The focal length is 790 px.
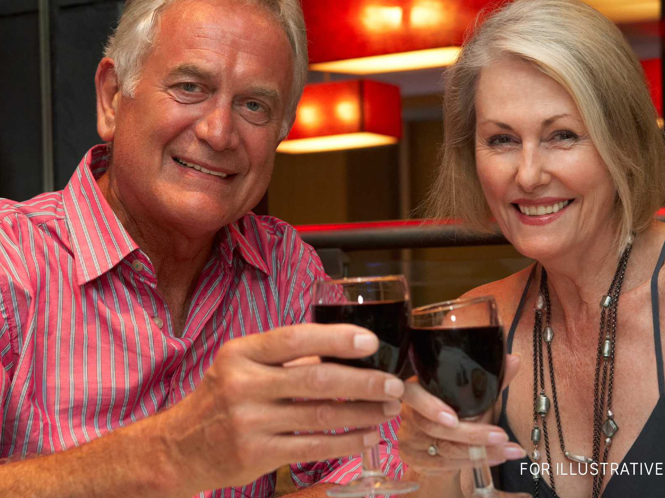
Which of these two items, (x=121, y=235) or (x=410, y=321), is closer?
(x=410, y=321)

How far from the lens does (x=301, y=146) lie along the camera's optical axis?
24.8 ft

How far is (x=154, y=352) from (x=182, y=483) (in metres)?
0.54

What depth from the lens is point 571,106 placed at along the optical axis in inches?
60.3

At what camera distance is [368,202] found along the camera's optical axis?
32.9 ft

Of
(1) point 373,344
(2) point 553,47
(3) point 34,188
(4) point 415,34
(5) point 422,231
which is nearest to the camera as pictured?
(1) point 373,344

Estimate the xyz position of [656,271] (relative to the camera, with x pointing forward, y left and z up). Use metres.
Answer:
(1.62, -0.67, -0.05)

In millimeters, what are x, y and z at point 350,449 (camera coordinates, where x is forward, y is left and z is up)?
(972, -22, -246)

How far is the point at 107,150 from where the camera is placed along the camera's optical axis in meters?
1.89

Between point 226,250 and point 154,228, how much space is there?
16 centimetres

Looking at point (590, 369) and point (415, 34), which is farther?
point (415, 34)

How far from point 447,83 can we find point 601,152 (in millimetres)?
430

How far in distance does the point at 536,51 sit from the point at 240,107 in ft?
2.00

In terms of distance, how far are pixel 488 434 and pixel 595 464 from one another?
70 centimetres

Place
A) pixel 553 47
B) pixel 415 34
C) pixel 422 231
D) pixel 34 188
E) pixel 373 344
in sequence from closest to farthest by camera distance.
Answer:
pixel 373 344 < pixel 553 47 < pixel 422 231 < pixel 34 188 < pixel 415 34

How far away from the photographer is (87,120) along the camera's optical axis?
3.26m

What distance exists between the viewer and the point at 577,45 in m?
1.55

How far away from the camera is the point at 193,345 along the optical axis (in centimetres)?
164

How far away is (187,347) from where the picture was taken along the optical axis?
5.24 feet

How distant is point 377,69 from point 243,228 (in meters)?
4.87

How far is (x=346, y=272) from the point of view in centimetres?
253

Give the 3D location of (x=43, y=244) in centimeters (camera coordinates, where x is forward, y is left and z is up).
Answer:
(155, 55, 1)

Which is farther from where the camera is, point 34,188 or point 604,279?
point 34,188
